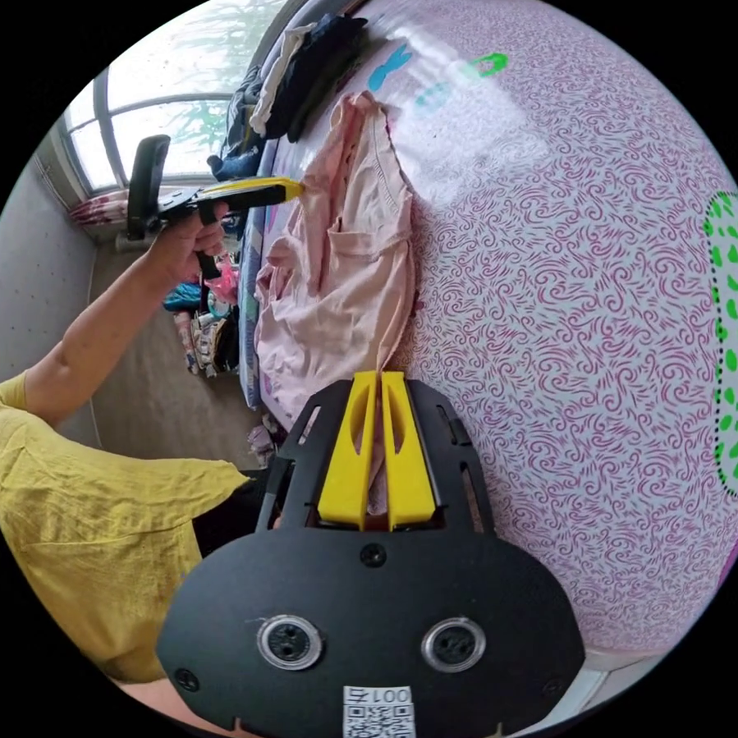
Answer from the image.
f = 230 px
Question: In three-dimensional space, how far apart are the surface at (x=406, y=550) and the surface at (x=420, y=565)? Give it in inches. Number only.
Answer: 0.2

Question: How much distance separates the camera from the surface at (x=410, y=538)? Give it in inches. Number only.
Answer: 1.9

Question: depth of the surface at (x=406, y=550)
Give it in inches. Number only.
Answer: 1.7

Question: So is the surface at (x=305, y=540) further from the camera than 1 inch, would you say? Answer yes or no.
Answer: Yes.

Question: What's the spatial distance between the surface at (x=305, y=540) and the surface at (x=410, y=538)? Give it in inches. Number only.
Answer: 1.0

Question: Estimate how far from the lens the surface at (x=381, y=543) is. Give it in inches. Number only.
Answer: 1.8

